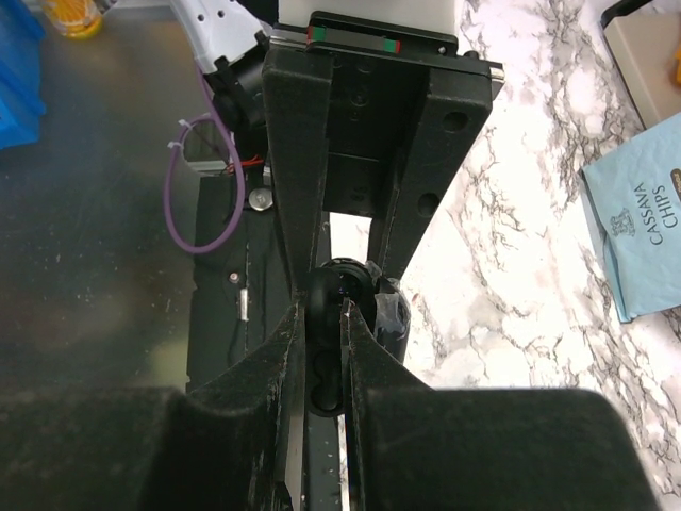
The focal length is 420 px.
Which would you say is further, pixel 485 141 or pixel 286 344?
pixel 485 141

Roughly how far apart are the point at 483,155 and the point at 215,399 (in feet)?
1.717

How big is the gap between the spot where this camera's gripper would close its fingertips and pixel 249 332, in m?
0.328

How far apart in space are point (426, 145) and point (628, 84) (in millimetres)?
577

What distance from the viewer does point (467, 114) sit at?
13.0cm

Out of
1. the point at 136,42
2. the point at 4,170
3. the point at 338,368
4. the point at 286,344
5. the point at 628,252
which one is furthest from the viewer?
the point at 136,42

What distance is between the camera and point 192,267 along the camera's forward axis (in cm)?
48.2

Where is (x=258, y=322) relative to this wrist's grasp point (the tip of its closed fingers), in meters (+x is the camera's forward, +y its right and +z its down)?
(0.312, -0.088, 0.051)

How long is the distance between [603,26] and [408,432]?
2.488 feet

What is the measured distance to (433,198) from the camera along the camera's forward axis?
0.156 m

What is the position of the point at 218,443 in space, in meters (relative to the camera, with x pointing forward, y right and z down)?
(0.049, -0.015, 0.022)

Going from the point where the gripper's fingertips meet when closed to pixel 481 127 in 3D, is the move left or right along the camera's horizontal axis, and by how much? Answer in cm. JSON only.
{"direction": "right", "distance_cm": 5.0}

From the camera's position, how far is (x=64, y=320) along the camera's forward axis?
46.3cm

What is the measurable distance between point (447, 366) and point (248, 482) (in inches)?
16.14

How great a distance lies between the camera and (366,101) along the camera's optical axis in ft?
0.476

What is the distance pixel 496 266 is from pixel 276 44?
1.339 ft

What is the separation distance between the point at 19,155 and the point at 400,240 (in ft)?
1.946

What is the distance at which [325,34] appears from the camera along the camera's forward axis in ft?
0.425

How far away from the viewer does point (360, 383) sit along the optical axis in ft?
0.257

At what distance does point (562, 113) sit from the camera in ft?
1.802

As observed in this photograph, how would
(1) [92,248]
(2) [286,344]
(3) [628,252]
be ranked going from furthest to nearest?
(1) [92,248], (3) [628,252], (2) [286,344]

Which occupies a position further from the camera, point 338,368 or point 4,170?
point 4,170

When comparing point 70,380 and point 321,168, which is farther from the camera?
point 70,380

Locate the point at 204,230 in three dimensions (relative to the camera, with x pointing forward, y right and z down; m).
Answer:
(0.497, -0.165, -0.033)

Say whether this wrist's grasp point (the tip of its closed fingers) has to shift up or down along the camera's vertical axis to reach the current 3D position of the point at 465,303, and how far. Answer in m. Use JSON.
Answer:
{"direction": "down", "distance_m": 0.032}

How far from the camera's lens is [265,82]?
0.126 m

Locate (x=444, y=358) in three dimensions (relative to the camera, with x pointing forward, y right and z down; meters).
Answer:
(0.445, 0.108, 0.107)
